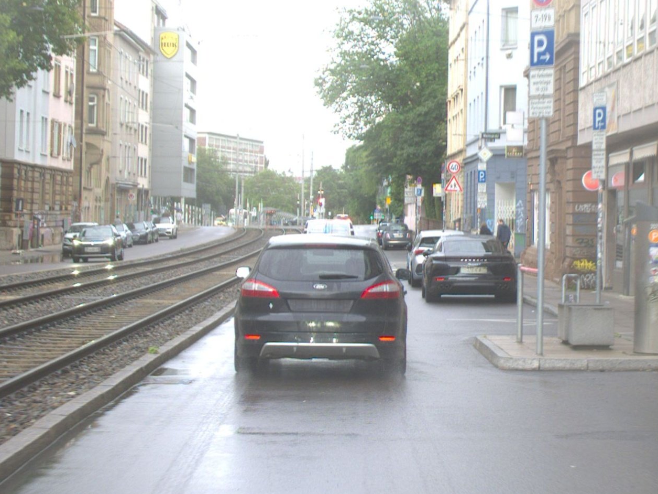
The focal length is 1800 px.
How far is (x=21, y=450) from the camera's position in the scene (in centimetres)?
1184

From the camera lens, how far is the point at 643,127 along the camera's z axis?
119 ft

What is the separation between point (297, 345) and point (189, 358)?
12.2 feet

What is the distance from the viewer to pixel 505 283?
122ft

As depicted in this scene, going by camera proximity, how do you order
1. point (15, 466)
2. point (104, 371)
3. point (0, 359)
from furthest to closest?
point (0, 359) > point (104, 371) > point (15, 466)

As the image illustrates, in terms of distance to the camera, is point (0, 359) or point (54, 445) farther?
point (0, 359)

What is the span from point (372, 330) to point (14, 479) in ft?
24.3

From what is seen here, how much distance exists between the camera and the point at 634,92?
37530 mm

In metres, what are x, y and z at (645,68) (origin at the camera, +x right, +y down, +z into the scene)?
(6.37, -3.55, 36.02)

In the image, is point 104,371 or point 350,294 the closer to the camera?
point 350,294

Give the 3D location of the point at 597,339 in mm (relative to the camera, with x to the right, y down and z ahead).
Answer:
(3206, 1096, 21376)

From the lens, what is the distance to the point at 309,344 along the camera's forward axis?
1753 cm

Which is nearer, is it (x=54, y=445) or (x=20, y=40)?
(x=54, y=445)

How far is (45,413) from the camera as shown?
48.7ft

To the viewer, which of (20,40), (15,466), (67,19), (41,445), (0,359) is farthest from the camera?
(67,19)

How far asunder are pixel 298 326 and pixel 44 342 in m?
7.48

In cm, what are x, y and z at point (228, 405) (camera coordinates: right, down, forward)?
(-88, 137, 1568)

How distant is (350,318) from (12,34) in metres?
47.8

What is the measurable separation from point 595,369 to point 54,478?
970 cm

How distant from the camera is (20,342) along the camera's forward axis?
23350mm

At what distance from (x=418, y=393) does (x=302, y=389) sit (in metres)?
1.15

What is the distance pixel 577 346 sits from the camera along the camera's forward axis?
22693 millimetres

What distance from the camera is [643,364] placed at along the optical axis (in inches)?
777
